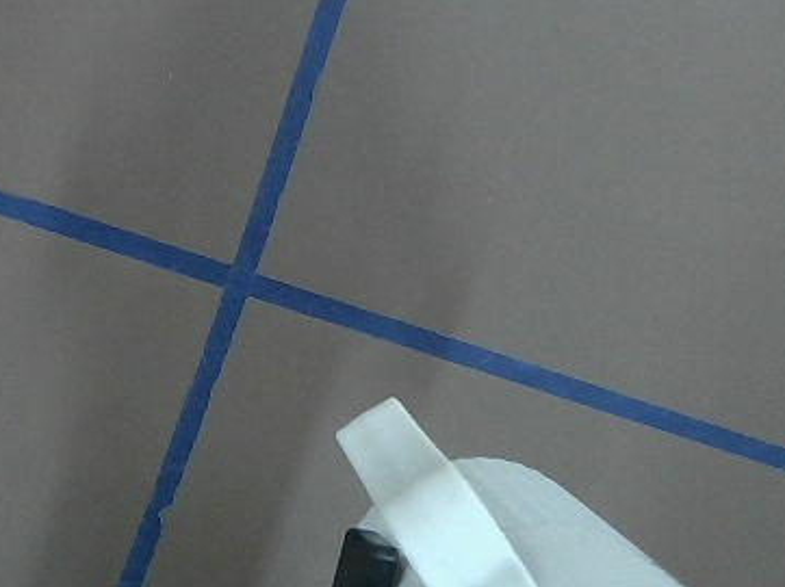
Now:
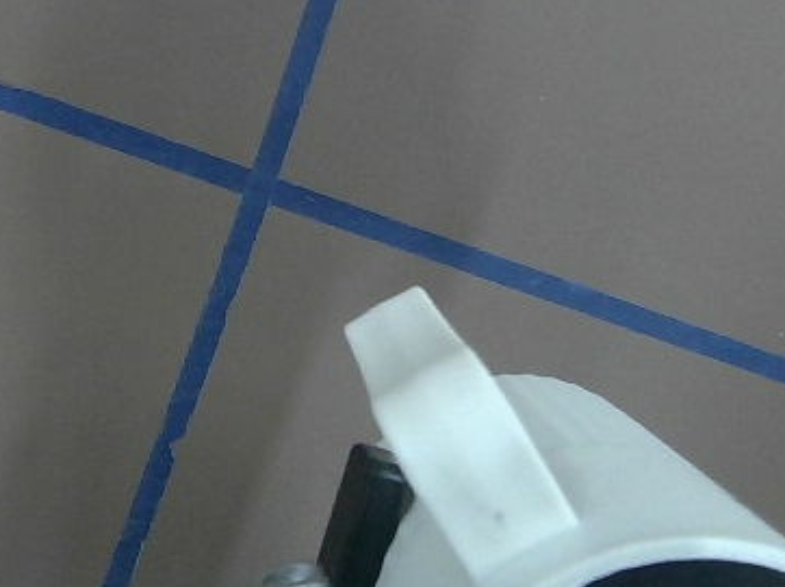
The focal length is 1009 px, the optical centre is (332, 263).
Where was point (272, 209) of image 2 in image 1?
[250, 300]
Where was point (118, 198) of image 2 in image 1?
[113, 293]
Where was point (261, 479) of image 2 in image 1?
[242, 542]
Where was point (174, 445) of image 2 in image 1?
[163, 512]
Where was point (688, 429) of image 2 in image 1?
[624, 489]
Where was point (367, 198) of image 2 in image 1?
[336, 289]
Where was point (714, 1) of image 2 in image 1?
[639, 113]
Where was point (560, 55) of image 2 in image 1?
[505, 162]
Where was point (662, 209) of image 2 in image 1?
[597, 295]
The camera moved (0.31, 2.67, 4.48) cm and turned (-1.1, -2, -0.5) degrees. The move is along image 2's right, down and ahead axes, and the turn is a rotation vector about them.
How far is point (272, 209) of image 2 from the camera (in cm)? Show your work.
Match in image 1: (250, 300)
Lens distortion: small
Without the rotation = (250, 300) rotated by (1.1, 2, 0.5) degrees = (285, 280)
Parallax in y = 280 - 209 = 71 px
Pixels from centre = 280 - 263 = 17 px
Depth = (focal length * move down - pixels from centre * move ahead) / parallax = (1009 * 2.67 - 17 * 4.48) / 71 = (2694.03 - 76.16) / 71 = 2617.87 / 71 = 36.9 cm
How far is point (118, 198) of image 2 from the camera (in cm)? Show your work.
Match in image 1: (113, 293)
Lens distortion: small
Without the rotation = (113, 293) rotated by (1.1, 2, 0.5) degrees = (150, 272)
Parallax in y = 272 - 198 = 74 px
Pixels from centre = 272 - 263 = 9 px
Depth = (focal length * move down - pixels from centre * move ahead) / parallax = (1009 * 2.67 - 9 * 4.48) / 74 = (2694.03 - 40.32) / 74 = 2653.71 / 74 = 35.9 cm
